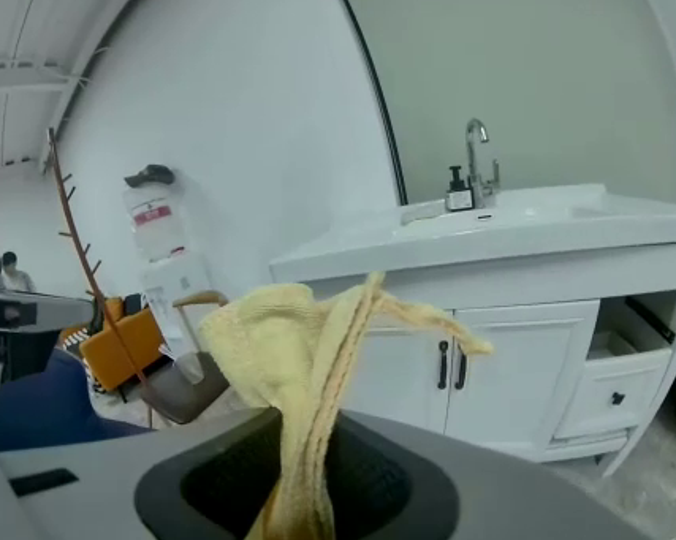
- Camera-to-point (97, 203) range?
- 152.9 cm.
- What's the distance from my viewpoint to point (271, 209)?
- 101.5 cm.
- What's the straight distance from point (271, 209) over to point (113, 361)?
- 157.0 cm.
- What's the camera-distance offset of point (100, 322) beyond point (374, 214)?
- 70.7 cm.
